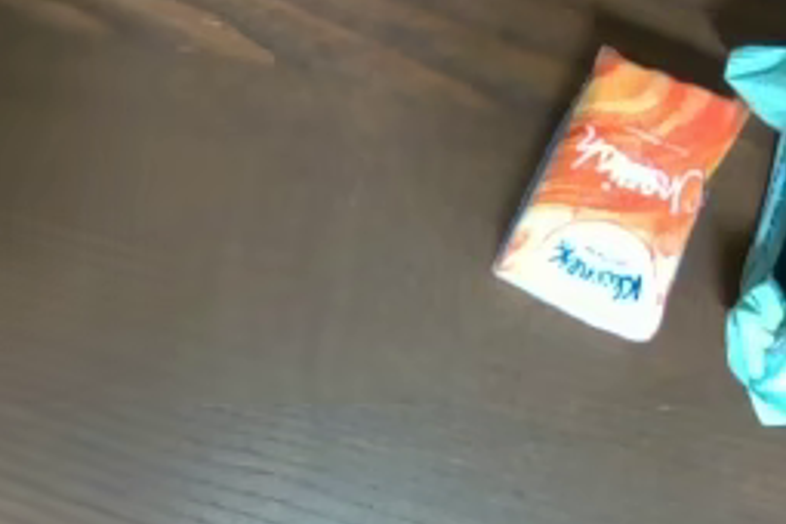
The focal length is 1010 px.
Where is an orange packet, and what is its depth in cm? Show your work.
Pixel: (596, 245)
Endpoints: (569, 311), (668, 79)
Apparent size = √((668 − 569)² + (311 − 79)²) = 252 px
Physical size ≈ 7.2 cm
Distance from the camera = focal length × physical size ÷ apparent size = 1010 × 7.2 ÷ 252 = 28.9 cm
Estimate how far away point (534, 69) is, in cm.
32.1
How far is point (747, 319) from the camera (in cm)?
29.8
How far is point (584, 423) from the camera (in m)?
0.32
